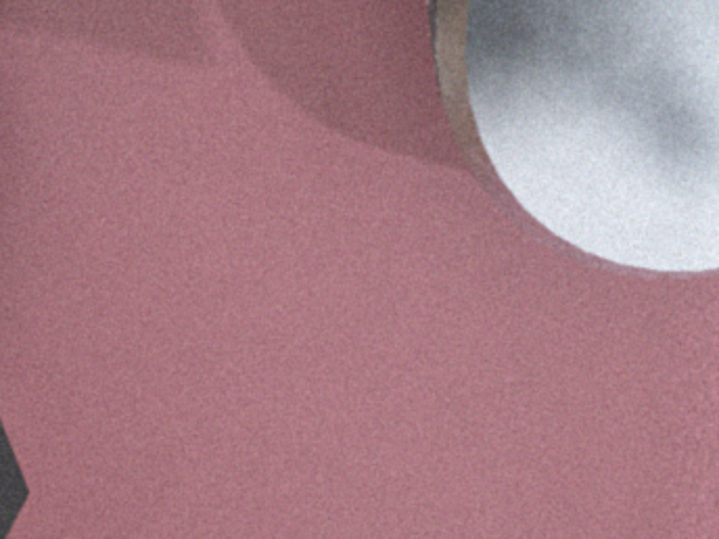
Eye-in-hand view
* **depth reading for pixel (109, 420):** 19 centimeters.
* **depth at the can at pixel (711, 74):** 11 centimeters.
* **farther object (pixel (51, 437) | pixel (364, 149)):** Pixel (51, 437).
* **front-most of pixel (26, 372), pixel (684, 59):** Pixel (684, 59).
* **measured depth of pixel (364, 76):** 15 centimeters.
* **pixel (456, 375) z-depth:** 18 centimeters.
